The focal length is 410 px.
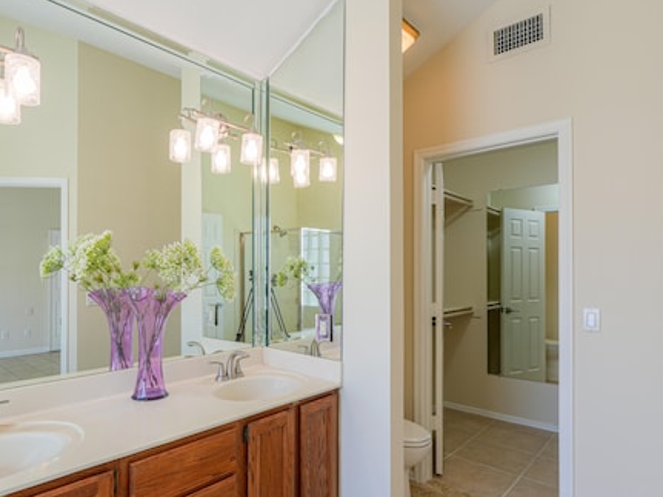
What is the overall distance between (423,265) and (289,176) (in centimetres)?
105

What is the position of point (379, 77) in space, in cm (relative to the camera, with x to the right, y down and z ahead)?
(20, -76, 194)

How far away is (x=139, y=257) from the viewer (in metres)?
1.89

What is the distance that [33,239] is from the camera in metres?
1.56

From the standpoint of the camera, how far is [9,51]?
1.49 m

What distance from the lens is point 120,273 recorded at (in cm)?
168

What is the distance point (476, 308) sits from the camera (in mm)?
4028

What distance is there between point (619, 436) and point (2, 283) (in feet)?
9.39

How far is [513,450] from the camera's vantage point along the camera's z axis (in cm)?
323

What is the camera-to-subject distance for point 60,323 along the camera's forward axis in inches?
64.2

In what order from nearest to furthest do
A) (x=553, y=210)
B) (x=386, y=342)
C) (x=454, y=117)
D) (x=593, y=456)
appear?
(x=386, y=342)
(x=593, y=456)
(x=454, y=117)
(x=553, y=210)

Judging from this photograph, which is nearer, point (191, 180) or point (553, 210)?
point (191, 180)

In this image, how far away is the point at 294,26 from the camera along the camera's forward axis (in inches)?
91.7

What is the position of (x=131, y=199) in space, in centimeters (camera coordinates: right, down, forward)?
(-98, -24, 193)

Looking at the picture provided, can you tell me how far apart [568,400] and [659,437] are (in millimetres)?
360

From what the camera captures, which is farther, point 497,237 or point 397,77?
point 497,237

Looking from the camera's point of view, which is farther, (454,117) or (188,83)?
(454,117)

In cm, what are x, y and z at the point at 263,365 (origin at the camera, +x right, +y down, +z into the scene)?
(-40, 68, 232)

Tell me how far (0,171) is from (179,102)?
947 mm

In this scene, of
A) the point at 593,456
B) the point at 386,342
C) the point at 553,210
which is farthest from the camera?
the point at 553,210

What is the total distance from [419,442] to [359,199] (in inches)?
54.4

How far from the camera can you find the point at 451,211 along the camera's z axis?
4.10 metres

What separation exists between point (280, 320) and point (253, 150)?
1.03m
